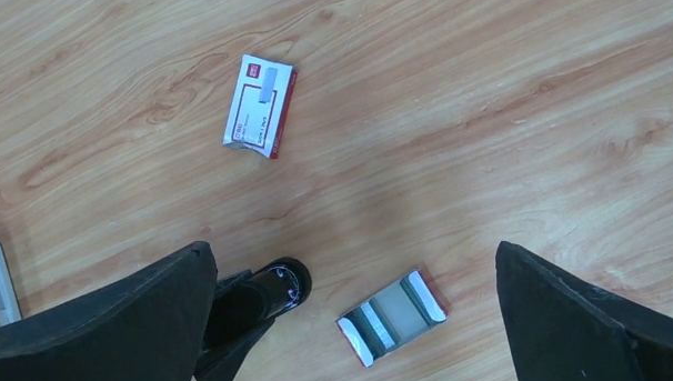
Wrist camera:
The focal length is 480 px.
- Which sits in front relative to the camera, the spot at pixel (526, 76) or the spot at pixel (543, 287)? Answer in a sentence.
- Out of the spot at pixel (526, 76) and the spot at pixel (543, 287), closest to the camera is the spot at pixel (543, 287).
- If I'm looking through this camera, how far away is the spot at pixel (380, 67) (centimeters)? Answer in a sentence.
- The estimated depth of the spot at pixel (380, 67) from the camera is 33.6 centimetres.
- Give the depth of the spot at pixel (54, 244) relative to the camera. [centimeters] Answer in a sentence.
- The spot at pixel (54, 244) has a depth from the camera of 39.7 centimetres.
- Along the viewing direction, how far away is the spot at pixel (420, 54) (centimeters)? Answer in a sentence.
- The distance from the camera to the spot at pixel (420, 54) comes out to 32.9 centimetres.
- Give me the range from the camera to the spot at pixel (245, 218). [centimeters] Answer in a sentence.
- Along the camera's viewing axis, the spot at pixel (245, 218) is 35.8 centimetres out.
